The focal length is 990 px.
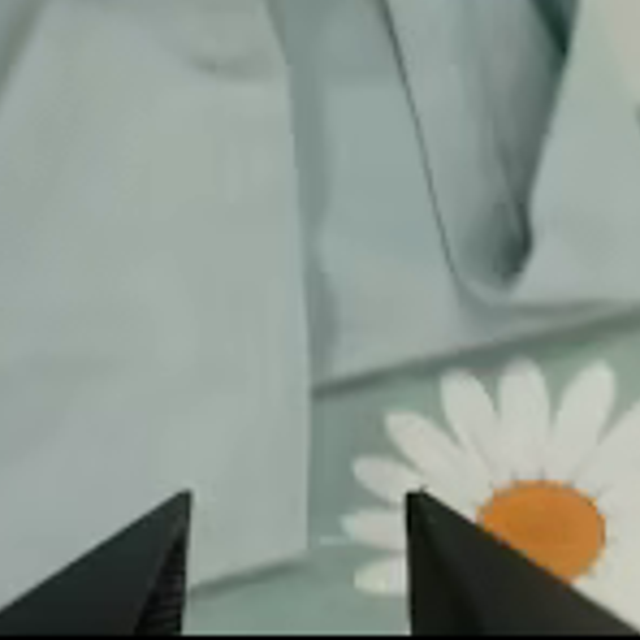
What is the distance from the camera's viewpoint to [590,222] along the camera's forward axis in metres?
0.285

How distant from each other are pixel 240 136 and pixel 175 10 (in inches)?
1.59

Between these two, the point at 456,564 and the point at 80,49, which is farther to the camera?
the point at 80,49

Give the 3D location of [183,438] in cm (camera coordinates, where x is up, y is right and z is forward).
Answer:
(-4.0, -4.6, 33.1)

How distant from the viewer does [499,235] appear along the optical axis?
11.50 inches

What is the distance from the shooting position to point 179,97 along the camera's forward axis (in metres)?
0.297

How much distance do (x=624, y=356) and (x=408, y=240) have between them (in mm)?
72

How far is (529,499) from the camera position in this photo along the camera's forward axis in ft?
1.034

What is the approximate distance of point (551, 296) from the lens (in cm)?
29.2

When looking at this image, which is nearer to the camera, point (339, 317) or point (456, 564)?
point (456, 564)

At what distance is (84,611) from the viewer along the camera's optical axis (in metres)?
0.136

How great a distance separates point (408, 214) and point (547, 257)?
0.042 metres

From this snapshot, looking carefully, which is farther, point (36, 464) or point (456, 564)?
point (36, 464)

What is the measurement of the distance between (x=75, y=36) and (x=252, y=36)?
0.183 ft

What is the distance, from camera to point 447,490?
1.049 ft

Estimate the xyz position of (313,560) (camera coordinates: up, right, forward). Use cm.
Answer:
(-8.2, -0.2, 33.8)

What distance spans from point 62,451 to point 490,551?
213 millimetres

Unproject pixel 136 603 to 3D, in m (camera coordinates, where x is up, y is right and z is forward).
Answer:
(-0.042, -0.027, 0.147)

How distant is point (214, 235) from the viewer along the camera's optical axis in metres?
0.308

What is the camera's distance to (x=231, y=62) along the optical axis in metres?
0.290

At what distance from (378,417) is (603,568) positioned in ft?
0.284
